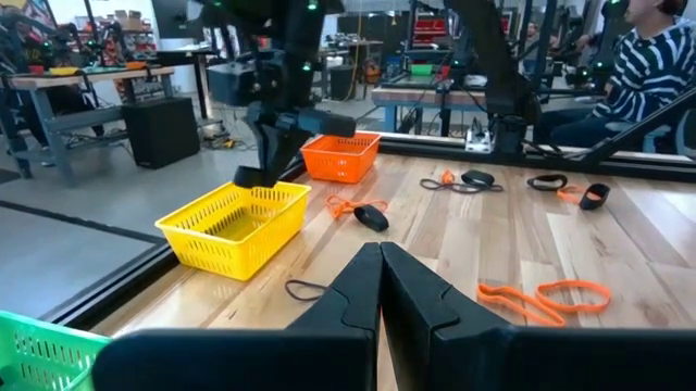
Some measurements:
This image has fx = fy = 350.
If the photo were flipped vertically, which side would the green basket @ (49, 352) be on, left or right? Left.
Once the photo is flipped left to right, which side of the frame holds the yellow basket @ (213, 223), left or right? Right.
